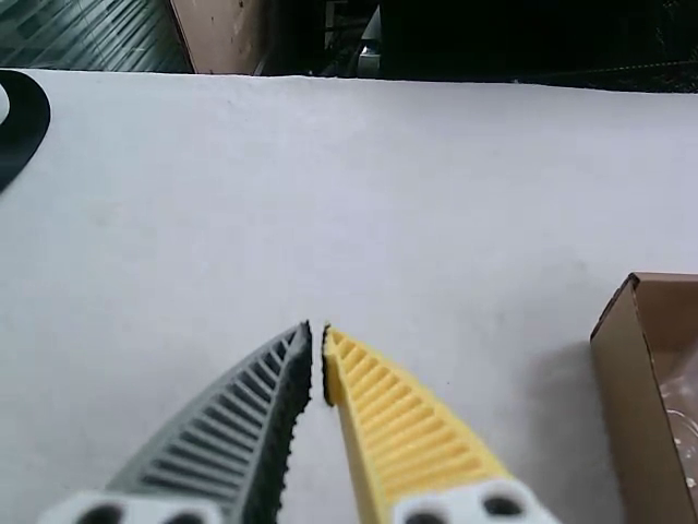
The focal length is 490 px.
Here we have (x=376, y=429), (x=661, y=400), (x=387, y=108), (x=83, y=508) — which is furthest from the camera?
(x=387, y=108)

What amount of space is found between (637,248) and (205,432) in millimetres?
274

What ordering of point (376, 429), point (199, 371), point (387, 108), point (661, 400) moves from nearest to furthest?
point (376, 429) < point (661, 400) < point (199, 371) < point (387, 108)

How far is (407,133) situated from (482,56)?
22.5 centimetres

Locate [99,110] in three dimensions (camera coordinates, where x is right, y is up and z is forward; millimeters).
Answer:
(-205, 125, 405)

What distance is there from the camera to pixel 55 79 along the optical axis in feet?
1.451

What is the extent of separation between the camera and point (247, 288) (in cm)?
27.4

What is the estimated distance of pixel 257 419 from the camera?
0.097 meters

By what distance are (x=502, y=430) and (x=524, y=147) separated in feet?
0.703

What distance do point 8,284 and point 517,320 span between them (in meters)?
0.284

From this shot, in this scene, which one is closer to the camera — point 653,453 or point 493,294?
point 653,453

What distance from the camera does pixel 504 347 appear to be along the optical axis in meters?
0.243

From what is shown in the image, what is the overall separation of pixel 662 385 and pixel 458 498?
0.627ft

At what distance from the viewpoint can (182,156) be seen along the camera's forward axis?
1.175ft

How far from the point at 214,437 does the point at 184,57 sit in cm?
107.9

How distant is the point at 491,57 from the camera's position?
52.5 centimetres

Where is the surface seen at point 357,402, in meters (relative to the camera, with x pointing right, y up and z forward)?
(0.001, -0.030, 0.107)

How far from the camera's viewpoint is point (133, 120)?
1.288 ft

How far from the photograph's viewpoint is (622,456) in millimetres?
197

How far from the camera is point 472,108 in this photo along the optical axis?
15.22 inches

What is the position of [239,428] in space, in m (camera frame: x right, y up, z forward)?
(-0.021, -0.032, 0.095)

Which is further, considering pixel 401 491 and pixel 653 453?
pixel 653 453

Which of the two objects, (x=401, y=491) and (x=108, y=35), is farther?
(x=108, y=35)
